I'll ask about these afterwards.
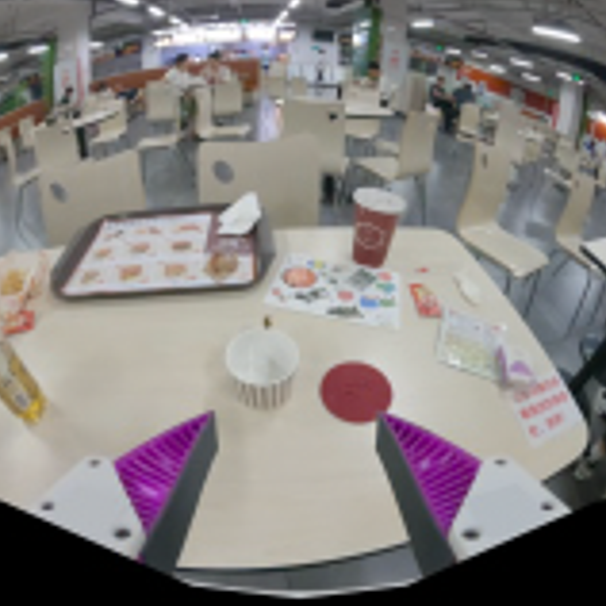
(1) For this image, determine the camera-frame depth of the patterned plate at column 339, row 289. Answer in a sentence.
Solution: In camera coordinates, the patterned plate at column 339, row 289 has a depth of 549 mm.
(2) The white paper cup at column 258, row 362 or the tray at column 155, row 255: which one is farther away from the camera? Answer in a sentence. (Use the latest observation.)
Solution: Measured from the camera, the farther of the white paper cup at column 258, row 362 and the tray at column 155, row 255 is the tray.
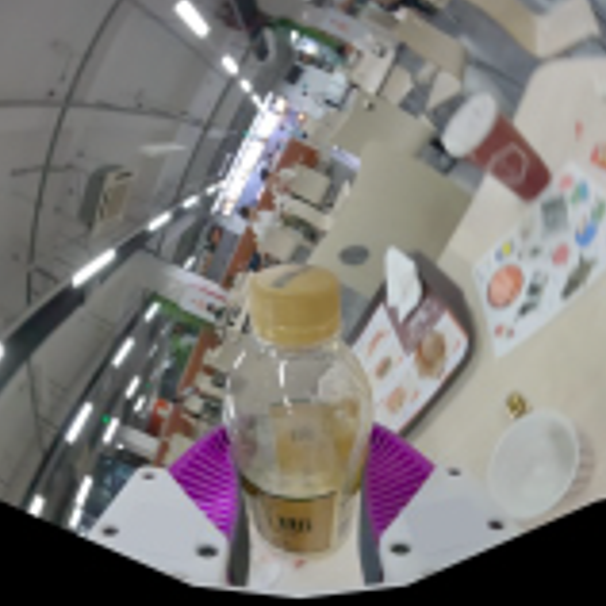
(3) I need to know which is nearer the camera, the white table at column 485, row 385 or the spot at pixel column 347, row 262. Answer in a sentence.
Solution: Of the white table at column 485, row 385 and the spot at pixel column 347, row 262, the shallower in depth is the white table at column 485, row 385.
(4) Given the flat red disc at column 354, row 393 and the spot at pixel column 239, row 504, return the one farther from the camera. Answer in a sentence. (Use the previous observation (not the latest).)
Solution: Between the flat red disc at column 354, row 393 and the spot at pixel column 239, row 504, the more distant from the lens is the flat red disc at column 354, row 393.
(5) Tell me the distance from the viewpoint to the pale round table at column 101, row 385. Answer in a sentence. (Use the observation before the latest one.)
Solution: The pale round table at column 101, row 385 appears at a camera distance of 372 mm.
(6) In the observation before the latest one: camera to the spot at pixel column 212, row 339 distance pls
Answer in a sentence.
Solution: The depth of the spot at pixel column 212, row 339 is 451 mm.
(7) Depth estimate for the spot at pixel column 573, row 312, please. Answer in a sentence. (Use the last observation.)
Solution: Measured from the camera, the spot at pixel column 573, row 312 is 235 mm away.
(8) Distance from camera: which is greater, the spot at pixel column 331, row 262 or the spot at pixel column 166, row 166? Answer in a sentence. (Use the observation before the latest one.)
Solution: Between the spot at pixel column 331, row 262 and the spot at pixel column 166, row 166, the more distant from the lens is the spot at pixel column 166, row 166.
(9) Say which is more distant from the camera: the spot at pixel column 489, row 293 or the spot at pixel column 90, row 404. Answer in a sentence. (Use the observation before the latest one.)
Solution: Out of the spot at pixel column 489, row 293 and the spot at pixel column 90, row 404, the one further from the camera is the spot at pixel column 489, row 293.
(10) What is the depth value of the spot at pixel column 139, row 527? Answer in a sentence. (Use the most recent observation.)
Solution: The depth of the spot at pixel column 139, row 527 is 65 mm.
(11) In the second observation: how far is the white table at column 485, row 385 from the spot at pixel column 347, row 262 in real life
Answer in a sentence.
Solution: The spot at pixel column 347, row 262 and the white table at column 485, row 385 sit about 496 mm from each other.
